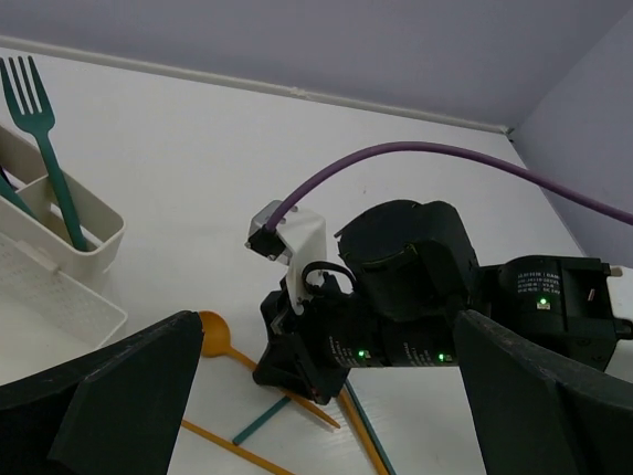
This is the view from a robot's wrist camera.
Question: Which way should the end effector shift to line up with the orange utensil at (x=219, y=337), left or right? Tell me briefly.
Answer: Horizontally, the orange utensil at (x=219, y=337) is offset from the gripper to the left.

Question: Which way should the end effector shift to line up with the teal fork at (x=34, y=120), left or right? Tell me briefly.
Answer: Horizontally, the teal fork at (x=34, y=120) is offset from the gripper to the left.

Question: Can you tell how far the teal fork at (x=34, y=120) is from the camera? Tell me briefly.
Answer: The distance from the camera to the teal fork at (x=34, y=120) is 27.3 centimetres.

